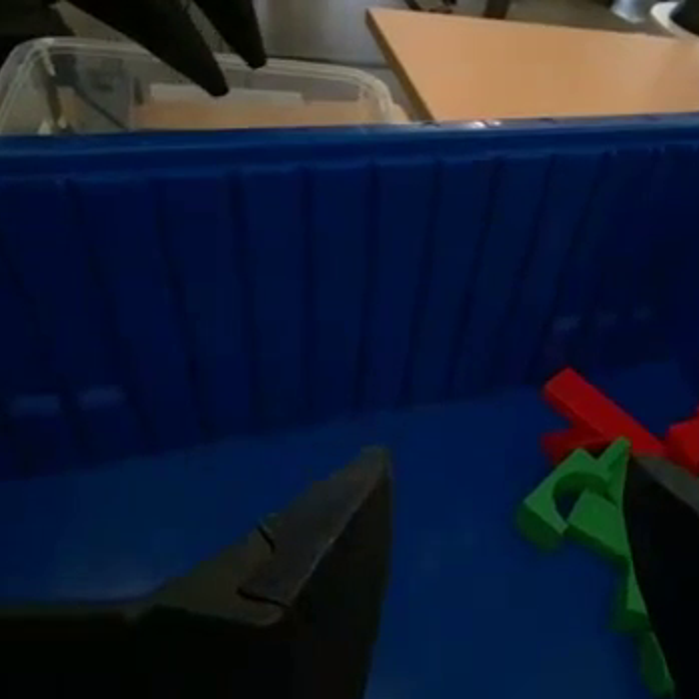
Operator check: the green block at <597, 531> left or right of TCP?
right

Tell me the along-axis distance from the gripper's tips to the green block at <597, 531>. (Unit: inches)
9.3

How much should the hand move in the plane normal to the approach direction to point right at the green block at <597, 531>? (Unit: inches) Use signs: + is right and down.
[3.1, 7.0]

